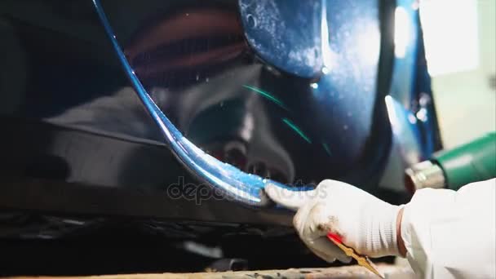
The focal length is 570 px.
The white work glove seen at column 340, row 219 is roughly 0.114 meters across.
